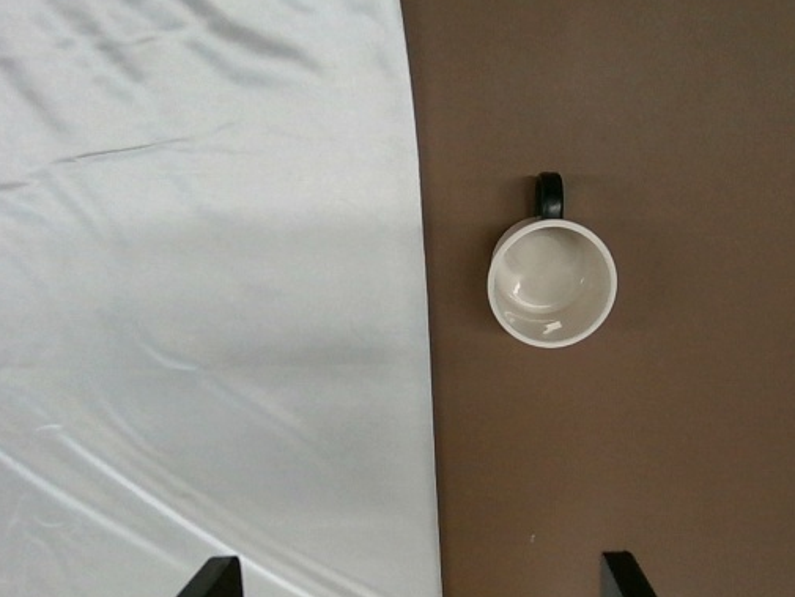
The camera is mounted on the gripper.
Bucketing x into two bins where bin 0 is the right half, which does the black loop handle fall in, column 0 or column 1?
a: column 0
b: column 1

a: column 0

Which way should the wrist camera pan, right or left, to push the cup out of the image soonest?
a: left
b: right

a: left

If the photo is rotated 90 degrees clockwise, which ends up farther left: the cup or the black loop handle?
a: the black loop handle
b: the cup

b: the cup

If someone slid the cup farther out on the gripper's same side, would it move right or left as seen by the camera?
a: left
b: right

b: right

